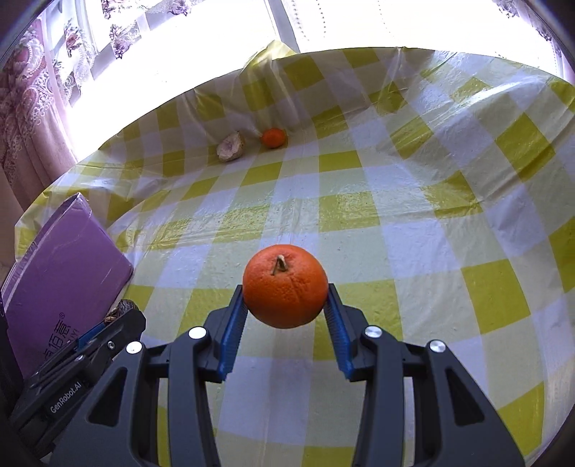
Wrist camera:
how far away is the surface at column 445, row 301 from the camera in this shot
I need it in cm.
11.9 centimetres
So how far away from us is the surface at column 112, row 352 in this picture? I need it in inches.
3.8 inches
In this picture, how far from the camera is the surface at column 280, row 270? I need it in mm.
101 millimetres
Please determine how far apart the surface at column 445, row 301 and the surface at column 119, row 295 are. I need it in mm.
328 millimetres
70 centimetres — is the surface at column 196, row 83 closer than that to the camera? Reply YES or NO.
YES
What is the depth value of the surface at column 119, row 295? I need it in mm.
209 millimetres
